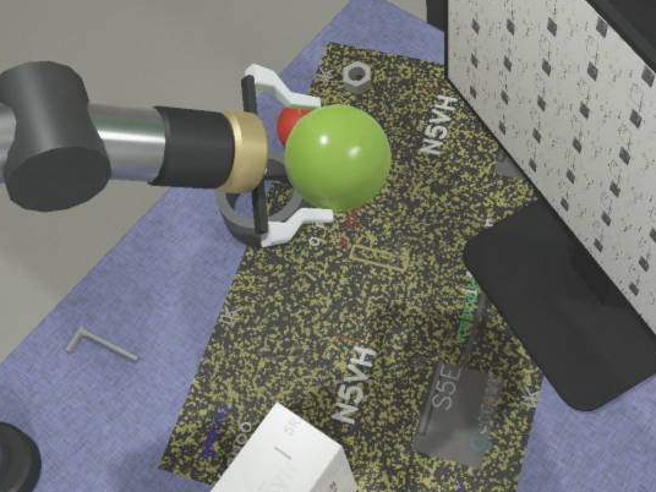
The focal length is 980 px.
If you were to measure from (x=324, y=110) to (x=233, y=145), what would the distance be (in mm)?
86

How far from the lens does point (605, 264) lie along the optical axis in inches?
35.81

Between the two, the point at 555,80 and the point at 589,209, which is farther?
the point at 589,209

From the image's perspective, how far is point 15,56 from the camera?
2.31 metres

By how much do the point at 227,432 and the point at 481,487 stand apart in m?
0.26

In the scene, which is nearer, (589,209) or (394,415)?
(589,209)

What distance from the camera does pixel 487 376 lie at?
0.98m

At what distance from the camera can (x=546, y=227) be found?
1.04 m

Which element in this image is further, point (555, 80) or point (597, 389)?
point (597, 389)

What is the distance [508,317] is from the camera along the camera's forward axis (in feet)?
3.28

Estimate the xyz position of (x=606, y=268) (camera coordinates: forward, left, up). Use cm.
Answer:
(91.1, -25.8, -2.1)

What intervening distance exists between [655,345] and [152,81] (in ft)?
5.01

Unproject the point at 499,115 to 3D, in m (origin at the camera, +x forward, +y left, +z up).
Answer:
(0.958, -0.168, 0.127)

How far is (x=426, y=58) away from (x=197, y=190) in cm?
31.6

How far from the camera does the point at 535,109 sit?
873 mm

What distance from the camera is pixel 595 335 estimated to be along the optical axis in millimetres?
981

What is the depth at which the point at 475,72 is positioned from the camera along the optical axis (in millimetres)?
959
